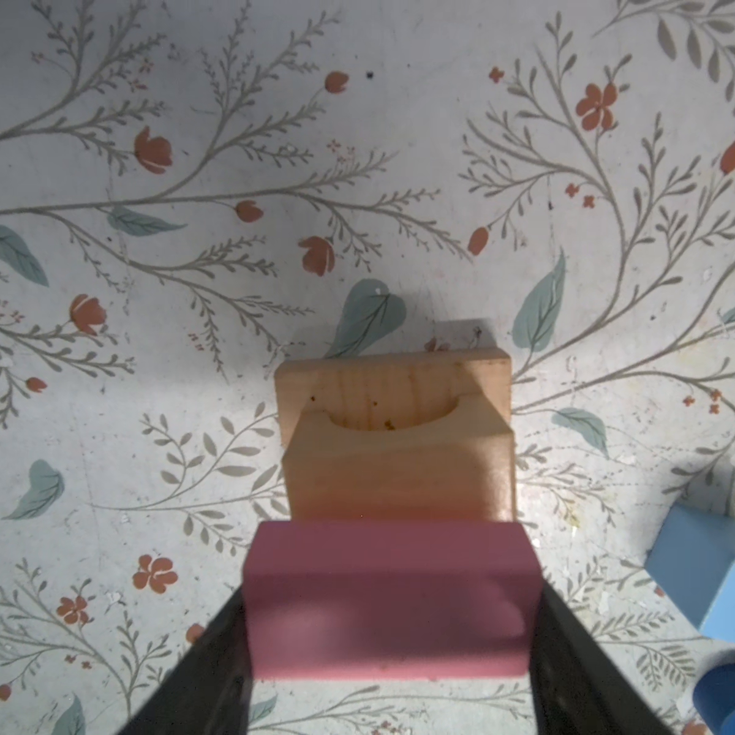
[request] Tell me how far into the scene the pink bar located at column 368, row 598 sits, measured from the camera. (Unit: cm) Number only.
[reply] 8.1
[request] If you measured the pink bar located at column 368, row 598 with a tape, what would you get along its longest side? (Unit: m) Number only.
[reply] 0.058
